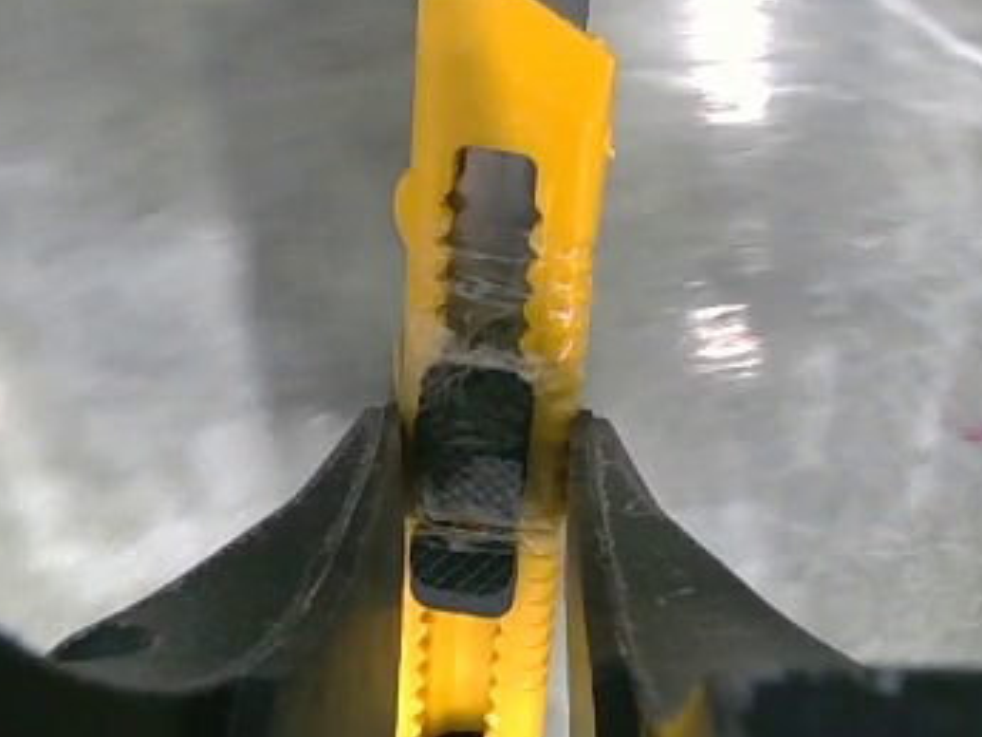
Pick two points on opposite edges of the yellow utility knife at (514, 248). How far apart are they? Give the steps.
True size ≈ 2.2 cm
Endpoints: (404, 238), (594, 256)
Size in pixels = sqrt((594 - 404)^2 + (256 - 238)^2) = 191 px
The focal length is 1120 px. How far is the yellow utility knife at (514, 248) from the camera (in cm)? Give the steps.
Distance from the camera = focal length * true size / size in pixels = 1120 * 2.2 / 191 = 12.9 cm
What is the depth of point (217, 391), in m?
0.152
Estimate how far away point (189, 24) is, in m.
0.131
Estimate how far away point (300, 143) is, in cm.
13.9
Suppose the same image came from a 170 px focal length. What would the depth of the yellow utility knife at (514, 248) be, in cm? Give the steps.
Distance from the camera = focal length * true size / size in pixels = 170 * 2.2 / 191 = 2.0 cm
